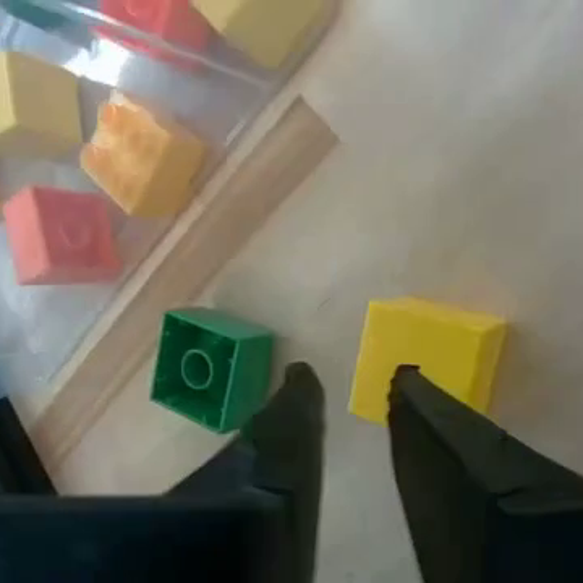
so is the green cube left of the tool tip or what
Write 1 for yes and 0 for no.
1
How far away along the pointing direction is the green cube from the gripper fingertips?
Roughly 5.0 centimetres
